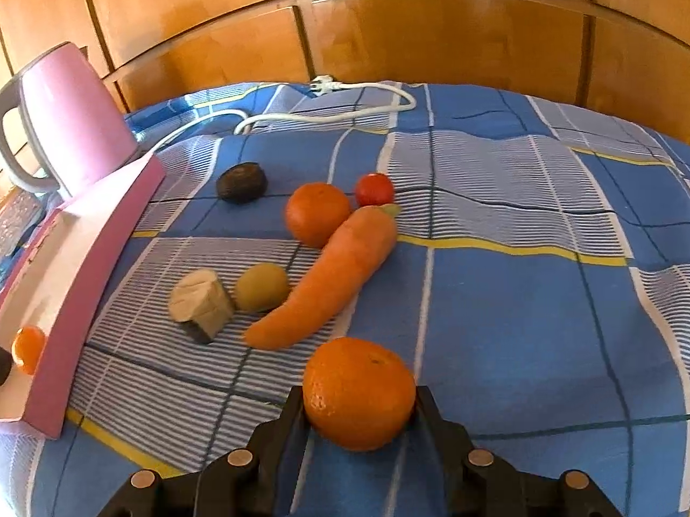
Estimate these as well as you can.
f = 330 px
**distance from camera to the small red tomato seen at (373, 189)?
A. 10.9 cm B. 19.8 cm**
B.

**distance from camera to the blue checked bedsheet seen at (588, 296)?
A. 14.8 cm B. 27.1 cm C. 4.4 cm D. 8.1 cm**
A.

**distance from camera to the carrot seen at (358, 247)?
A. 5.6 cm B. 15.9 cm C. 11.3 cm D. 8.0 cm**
B.

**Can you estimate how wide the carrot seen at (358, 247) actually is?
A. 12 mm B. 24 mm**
B.

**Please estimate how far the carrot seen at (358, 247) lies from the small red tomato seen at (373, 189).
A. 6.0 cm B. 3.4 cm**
A.

